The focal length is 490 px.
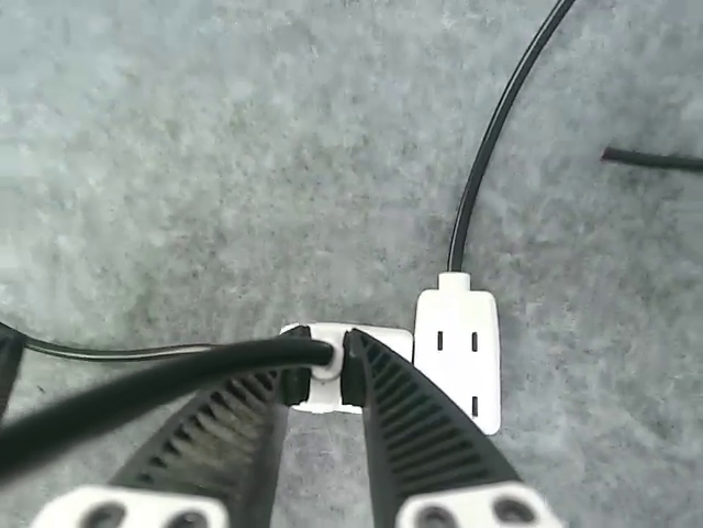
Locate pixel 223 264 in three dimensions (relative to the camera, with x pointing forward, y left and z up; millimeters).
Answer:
(206, 58, 0)

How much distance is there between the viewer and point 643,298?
0.612 feet

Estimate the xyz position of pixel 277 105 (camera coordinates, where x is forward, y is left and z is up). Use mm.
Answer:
(207, 36, 67)

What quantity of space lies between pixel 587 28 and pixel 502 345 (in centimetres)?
12.8

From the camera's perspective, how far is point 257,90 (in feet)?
0.684

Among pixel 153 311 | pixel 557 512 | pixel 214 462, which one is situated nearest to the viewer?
pixel 214 462

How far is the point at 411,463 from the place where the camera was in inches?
3.45

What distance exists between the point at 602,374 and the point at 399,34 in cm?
15.5

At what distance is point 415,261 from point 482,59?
0.085 meters

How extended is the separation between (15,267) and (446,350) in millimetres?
188

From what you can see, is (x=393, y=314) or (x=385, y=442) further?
(x=393, y=314)

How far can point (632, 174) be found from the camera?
190mm

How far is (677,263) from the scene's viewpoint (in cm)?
18.6

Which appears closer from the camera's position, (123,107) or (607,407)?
(607,407)

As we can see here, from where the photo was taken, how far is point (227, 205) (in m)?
0.207

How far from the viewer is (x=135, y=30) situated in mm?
217

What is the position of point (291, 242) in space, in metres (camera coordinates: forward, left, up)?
(0.203, 0.030, 0.009)

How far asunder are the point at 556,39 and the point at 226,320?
0.173 m

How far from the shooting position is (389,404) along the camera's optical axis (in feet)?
0.344

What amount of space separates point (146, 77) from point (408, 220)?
0.129m

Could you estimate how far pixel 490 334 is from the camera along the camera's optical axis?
6.85 inches

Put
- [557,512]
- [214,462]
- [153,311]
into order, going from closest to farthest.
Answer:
[214,462]
[557,512]
[153,311]

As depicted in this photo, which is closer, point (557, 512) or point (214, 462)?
point (214, 462)
